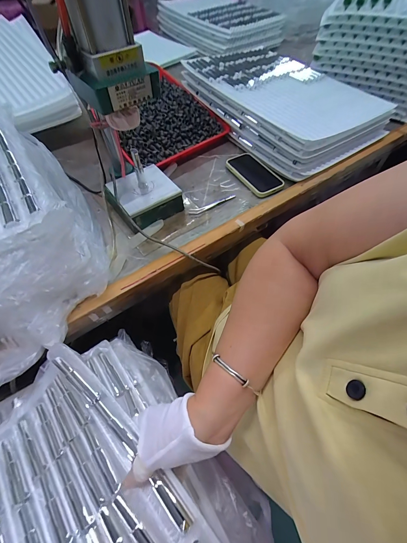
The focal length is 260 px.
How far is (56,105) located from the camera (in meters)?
0.62

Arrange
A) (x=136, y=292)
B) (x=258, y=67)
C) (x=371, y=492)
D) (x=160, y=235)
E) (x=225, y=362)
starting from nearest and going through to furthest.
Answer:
1. (x=371, y=492)
2. (x=225, y=362)
3. (x=136, y=292)
4. (x=160, y=235)
5. (x=258, y=67)

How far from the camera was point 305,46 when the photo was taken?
1.15 m

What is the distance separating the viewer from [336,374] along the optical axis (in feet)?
0.60

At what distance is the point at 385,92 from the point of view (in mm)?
736

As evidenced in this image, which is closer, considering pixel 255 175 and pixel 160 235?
pixel 160 235

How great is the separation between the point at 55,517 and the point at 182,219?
1.588 feet

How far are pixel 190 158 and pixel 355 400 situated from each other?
65.0 centimetres

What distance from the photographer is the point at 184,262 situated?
483mm

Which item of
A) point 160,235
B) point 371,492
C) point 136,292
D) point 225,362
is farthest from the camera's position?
point 160,235

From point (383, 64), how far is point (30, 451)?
3.679 ft

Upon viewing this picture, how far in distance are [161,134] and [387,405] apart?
697 millimetres

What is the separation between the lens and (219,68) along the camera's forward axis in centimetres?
72.9

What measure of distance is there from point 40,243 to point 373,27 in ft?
3.05

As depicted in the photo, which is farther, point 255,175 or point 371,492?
point 255,175

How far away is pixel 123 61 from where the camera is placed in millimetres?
341

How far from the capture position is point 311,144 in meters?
0.53

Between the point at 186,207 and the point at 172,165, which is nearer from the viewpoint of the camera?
the point at 186,207

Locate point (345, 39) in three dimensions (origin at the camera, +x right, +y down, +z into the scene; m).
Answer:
(0.377, -0.616, 0.685)

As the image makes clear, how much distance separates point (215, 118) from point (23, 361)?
708 mm

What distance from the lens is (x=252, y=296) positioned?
10.61 inches

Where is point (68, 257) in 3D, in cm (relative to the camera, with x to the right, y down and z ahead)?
(-18.4, -2.0, 35.2)

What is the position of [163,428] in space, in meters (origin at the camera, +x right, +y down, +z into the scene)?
(-0.039, 0.153, 0.251)
